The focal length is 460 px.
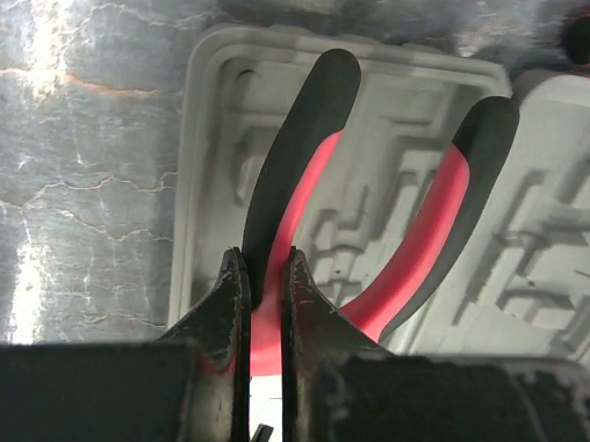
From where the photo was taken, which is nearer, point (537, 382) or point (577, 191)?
point (537, 382)

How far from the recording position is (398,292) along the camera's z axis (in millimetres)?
137

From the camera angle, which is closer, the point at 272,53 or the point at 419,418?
the point at 419,418

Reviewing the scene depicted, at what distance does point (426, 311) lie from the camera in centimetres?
27.1

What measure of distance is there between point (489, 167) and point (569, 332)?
23.8 centimetres

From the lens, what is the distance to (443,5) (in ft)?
0.570

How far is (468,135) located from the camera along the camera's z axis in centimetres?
12.1

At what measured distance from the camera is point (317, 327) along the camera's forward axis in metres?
0.087

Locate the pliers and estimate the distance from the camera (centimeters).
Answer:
[297, 145], 11.5 centimeters

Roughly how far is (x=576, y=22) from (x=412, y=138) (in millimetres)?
78

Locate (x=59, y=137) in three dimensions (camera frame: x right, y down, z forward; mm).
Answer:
(-89, -32, 167)

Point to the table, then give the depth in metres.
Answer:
(36, 157), 0.170 metres

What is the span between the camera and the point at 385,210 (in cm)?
20.9

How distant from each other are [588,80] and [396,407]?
7.76 inches

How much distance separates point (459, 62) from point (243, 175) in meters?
0.099

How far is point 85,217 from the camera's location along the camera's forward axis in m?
0.189

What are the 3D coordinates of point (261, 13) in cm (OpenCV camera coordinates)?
(-1.2, -7.5, 16.0)

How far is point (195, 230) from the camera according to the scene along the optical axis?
205 millimetres
